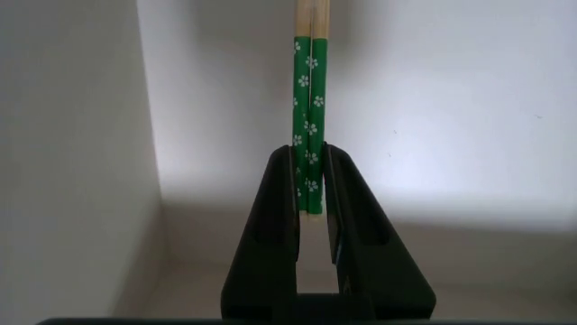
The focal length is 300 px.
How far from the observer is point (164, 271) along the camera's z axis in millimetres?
239

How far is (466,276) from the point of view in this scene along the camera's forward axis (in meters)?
0.258

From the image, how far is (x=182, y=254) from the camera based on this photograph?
0.848 ft

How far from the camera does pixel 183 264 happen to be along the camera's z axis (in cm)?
24.5

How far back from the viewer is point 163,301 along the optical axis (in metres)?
0.215

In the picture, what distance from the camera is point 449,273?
0.257 metres

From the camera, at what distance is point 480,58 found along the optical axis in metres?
0.183

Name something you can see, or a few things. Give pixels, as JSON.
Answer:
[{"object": "chopsticks", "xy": [308, 108]}]

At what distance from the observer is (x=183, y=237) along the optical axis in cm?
25.2
